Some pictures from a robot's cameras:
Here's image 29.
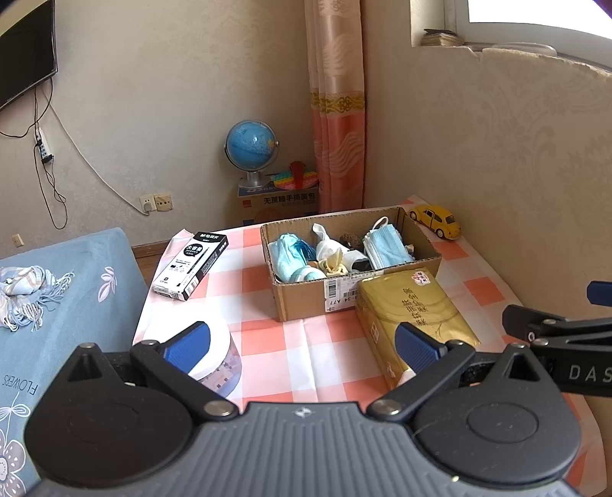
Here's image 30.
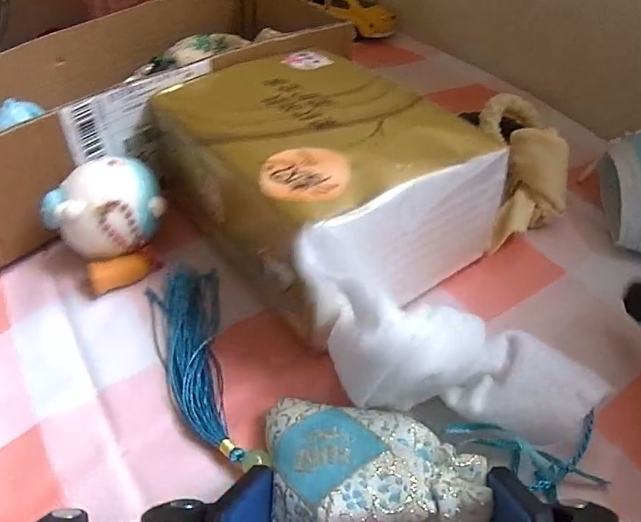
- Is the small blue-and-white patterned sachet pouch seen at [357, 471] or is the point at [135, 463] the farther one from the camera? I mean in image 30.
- The point at [135, 463]
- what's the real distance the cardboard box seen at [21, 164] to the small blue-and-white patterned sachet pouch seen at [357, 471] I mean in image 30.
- 19.5 centimetres
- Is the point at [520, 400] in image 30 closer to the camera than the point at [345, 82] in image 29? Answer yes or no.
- Yes
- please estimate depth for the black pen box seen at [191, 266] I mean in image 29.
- 44.1 centimetres
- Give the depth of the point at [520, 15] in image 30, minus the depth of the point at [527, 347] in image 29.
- 28.0 centimetres
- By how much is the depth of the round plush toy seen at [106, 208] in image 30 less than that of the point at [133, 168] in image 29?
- 93.9 centimetres
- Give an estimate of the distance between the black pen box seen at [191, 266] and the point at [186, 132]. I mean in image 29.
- 95.3 centimetres
